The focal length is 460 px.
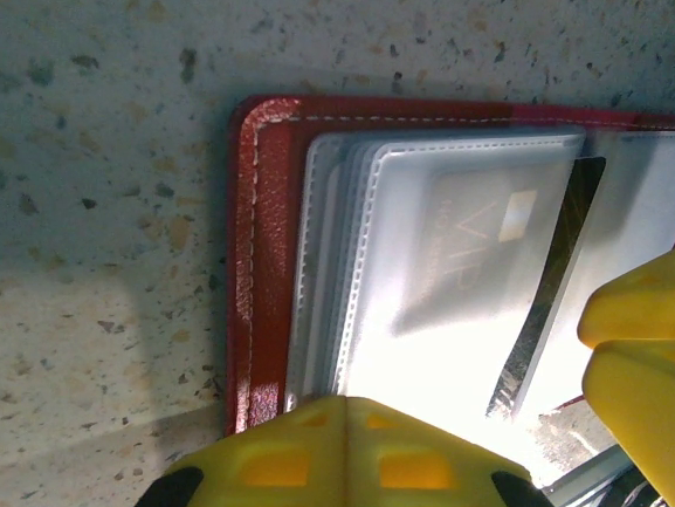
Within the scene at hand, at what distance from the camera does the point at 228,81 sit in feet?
0.21

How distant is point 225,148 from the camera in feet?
0.22

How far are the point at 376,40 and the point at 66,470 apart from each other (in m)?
0.09

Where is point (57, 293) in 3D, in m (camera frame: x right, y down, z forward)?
(-0.040, 0.006, 0.066)

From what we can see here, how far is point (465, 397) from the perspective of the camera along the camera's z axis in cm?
11.7

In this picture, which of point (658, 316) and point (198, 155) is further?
point (658, 316)

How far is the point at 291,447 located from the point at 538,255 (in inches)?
2.76

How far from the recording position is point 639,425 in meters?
0.09

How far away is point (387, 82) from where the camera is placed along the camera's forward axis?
0.254 ft

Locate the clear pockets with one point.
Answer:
(455, 244)

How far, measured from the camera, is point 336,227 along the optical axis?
74 millimetres

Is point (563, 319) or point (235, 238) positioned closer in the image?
point (235, 238)

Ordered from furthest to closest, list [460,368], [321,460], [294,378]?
[460,368] → [294,378] → [321,460]

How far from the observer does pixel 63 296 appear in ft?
0.22

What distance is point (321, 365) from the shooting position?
0.09 meters

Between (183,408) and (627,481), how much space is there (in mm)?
364

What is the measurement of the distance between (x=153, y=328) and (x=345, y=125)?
46 millimetres

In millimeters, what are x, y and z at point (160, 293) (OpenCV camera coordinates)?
(-29, 6, 74)
